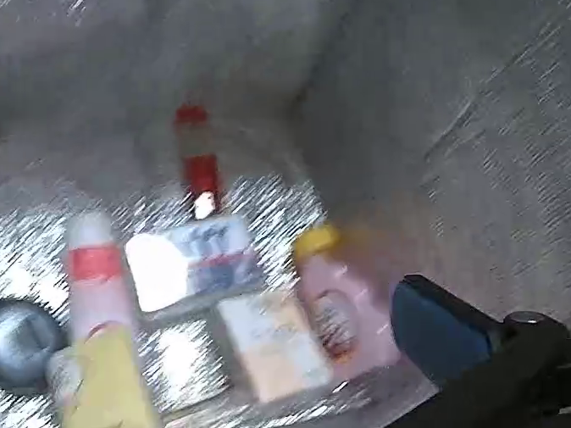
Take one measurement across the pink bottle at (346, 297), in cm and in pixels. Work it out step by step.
Real size ~ 4.4 cm
Edges: (309, 316), (370, 286)
Size in pixels = sqrt((370 - 309)**2 + (316 - 286)**2) = 68 px
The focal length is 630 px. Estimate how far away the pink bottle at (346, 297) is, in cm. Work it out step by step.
Distance from the camera = focal length * real size / size in pixels = 630 * 4.4 / 68 = 40.8 cm
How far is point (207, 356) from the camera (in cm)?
38.2
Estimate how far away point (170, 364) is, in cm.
37.5
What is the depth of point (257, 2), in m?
0.365
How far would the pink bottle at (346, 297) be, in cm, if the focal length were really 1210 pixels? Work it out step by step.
Distance from the camera = focal length * real size / size in pixels = 1210 * 4.4 / 68 = 78.3 cm
